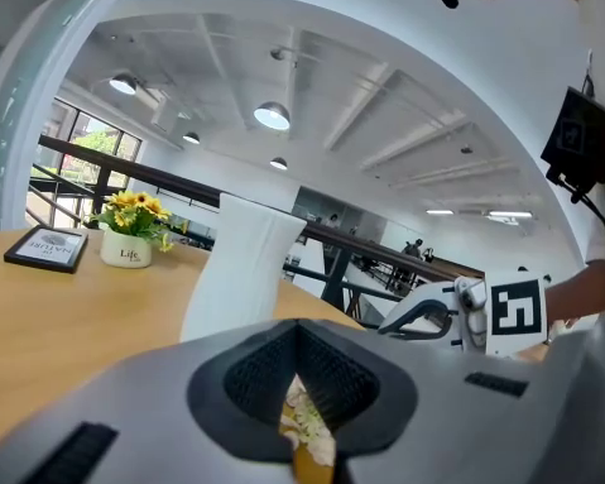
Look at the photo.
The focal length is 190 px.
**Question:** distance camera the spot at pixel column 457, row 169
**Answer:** The camera is 3.45 m from the spot at pixel column 457, row 169.

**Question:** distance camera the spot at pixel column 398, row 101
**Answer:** The camera is 2.66 m from the spot at pixel column 398, row 101.

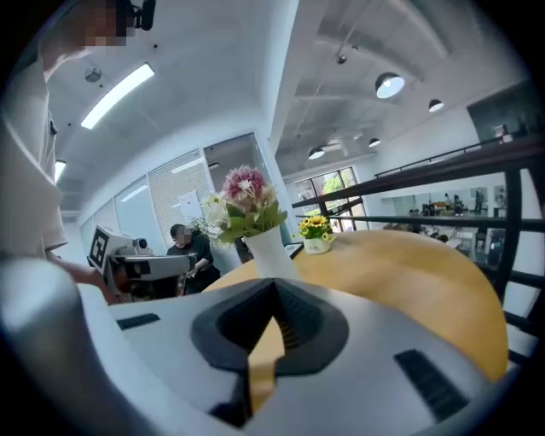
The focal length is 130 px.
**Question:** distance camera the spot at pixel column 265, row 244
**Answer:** The camera is 0.22 m from the spot at pixel column 265, row 244.

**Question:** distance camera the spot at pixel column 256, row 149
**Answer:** The camera is 1.98 m from the spot at pixel column 256, row 149.

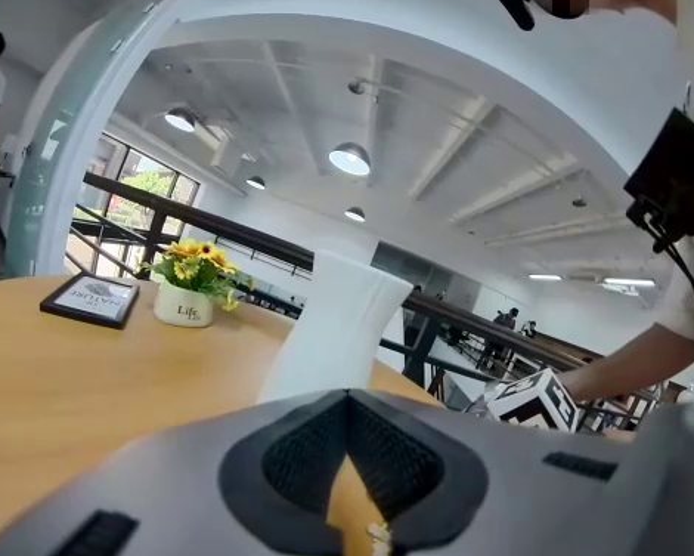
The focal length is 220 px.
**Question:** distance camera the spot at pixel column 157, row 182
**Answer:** The camera is 3.66 m from the spot at pixel column 157, row 182.

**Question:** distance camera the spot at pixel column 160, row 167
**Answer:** The camera is 3.57 m from the spot at pixel column 160, row 167.

